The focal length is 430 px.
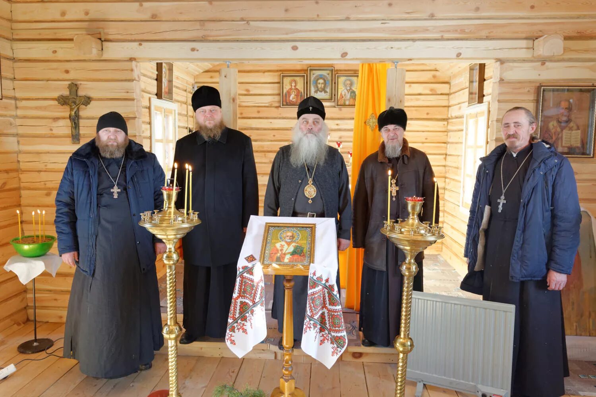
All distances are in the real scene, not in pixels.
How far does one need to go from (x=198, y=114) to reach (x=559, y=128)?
10.2ft

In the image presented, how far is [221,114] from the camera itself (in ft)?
11.9

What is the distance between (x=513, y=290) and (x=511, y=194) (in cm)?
68

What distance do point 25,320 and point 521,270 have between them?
459cm

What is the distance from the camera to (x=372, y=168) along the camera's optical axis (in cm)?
361

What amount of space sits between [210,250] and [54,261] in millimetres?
1332

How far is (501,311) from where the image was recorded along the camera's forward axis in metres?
2.91

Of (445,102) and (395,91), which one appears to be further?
(445,102)

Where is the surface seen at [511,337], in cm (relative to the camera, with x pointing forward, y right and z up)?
(291, 144, -94)

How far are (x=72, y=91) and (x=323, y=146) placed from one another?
2452 mm

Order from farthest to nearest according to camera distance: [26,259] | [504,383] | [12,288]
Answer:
[12,288] > [26,259] > [504,383]

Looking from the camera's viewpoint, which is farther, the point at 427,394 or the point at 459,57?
the point at 459,57

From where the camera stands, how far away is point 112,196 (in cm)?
317

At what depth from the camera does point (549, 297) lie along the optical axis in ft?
9.87

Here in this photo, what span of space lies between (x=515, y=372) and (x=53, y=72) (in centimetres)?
471

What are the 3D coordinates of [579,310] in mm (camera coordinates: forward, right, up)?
(3742, 2438, -972)

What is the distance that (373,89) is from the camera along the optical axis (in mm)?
4375

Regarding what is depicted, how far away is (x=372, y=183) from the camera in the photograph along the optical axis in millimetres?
3619

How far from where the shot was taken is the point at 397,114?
3523 millimetres

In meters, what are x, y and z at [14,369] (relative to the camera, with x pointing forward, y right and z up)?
(3.35, -2.20, -1.33)

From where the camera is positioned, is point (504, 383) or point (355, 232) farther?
point (355, 232)

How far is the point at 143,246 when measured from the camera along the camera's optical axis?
3.26 meters

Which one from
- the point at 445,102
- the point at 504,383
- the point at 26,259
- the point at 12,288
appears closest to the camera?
the point at 504,383
